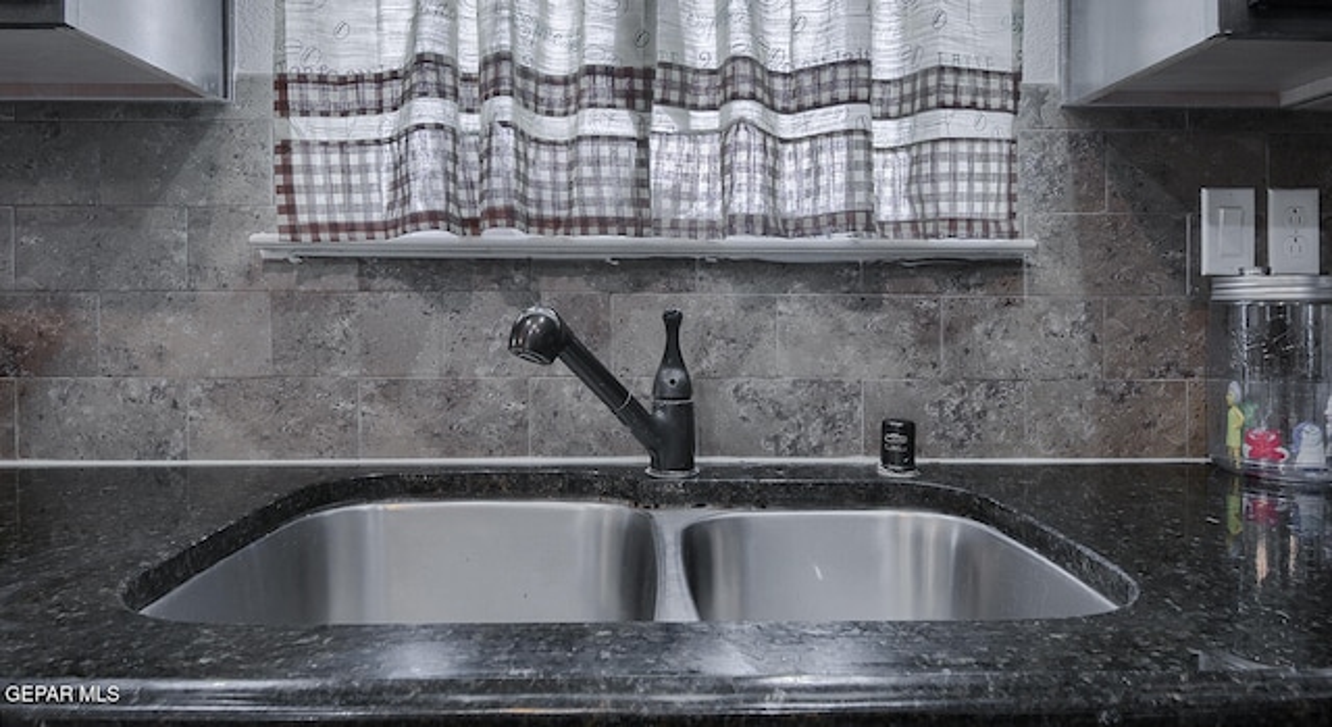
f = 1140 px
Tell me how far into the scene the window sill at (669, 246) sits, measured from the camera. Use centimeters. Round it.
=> Maybe 148 centimeters.
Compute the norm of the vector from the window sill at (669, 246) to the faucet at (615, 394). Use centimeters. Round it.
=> About 23 centimeters.
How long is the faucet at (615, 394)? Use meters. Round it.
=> I'd guess 0.26 meters.
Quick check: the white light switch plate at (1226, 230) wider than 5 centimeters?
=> yes
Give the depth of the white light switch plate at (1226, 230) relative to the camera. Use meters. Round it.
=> Maybe 1.50 meters.
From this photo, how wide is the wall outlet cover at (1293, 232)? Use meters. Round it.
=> Around 0.07 meters across.
